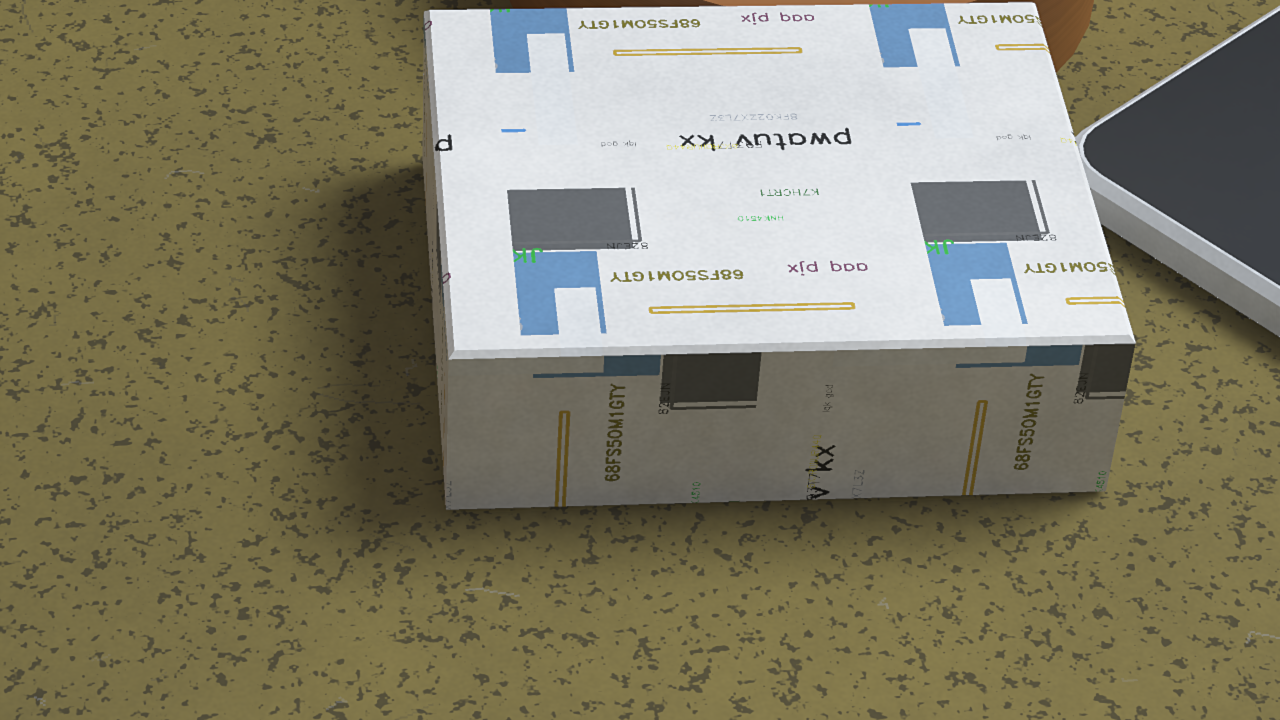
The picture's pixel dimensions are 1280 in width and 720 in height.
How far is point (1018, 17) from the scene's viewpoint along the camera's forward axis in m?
0.484

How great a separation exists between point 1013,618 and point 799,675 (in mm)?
30

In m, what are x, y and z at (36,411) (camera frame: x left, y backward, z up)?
(0.082, -0.454, -0.007)

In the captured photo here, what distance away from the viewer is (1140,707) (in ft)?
1.390

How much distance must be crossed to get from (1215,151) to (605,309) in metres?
0.113

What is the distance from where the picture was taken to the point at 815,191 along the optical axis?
0.452m

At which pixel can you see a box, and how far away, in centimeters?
(762, 257), 44.1 centimeters

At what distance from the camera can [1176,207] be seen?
485 mm

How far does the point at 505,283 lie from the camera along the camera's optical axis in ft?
1.426

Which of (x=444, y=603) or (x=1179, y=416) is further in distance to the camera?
(x=1179, y=416)

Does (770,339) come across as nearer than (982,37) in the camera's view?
Yes

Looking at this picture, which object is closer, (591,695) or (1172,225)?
(591,695)

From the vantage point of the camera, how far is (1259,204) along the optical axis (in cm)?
48.7

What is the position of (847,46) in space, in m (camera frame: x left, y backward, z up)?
(-0.030, -0.476, 0.045)

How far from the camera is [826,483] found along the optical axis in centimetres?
44.6

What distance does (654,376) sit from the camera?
43.0 centimetres

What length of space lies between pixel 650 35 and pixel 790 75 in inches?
0.84

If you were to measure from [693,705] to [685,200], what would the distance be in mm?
71
